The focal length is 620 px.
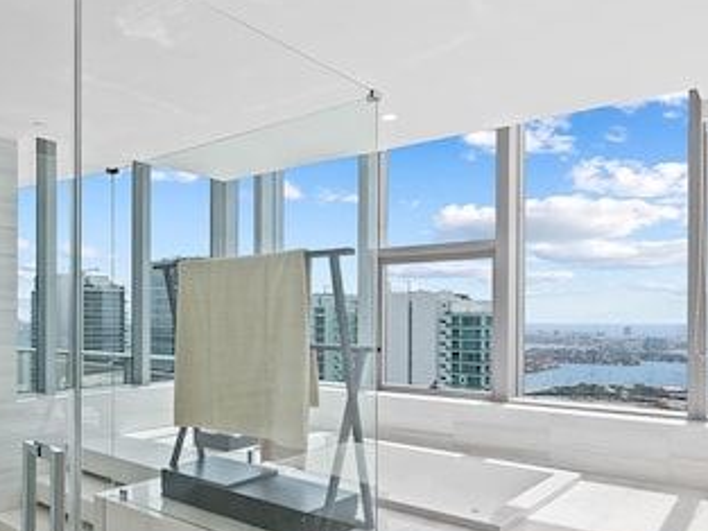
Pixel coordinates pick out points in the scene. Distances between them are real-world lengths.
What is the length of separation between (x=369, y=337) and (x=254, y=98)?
100 cm

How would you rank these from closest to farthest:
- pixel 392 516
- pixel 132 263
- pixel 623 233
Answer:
pixel 132 263 → pixel 392 516 → pixel 623 233

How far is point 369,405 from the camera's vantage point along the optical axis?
2271mm

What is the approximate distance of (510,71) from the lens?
2853 mm

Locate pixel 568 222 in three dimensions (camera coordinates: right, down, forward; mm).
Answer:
(1326, -247, 4300)

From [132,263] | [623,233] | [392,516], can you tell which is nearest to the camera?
[132,263]

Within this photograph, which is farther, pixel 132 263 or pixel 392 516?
pixel 392 516

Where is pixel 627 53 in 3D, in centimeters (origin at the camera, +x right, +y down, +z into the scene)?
(104, -81, 274)

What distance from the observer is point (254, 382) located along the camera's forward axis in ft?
6.70

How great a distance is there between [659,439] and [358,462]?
212cm

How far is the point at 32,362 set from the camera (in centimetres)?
206

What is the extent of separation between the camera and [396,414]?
4.35 m

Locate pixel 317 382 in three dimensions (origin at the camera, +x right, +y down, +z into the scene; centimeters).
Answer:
(-13, 41, 210)

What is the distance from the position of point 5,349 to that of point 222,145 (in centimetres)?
115

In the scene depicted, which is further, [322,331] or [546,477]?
[546,477]

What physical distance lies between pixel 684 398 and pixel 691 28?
7.17ft

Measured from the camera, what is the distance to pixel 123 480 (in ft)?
6.74

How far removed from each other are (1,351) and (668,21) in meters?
2.74

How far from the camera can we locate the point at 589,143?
4303 millimetres

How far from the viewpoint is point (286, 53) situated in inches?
93.0

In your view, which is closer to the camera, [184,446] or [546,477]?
[184,446]

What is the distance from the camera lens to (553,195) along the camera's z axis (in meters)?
4.35

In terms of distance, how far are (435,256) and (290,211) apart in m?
2.63
